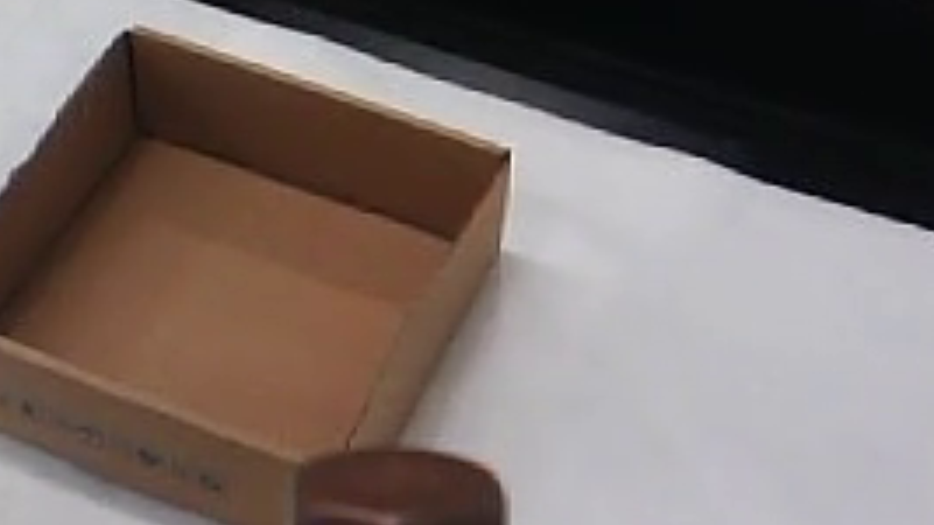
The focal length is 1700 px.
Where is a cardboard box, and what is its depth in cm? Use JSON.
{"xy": [117, 414], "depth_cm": 53.1}
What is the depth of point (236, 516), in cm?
54.6
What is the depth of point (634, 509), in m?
0.561
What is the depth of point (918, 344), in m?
0.610
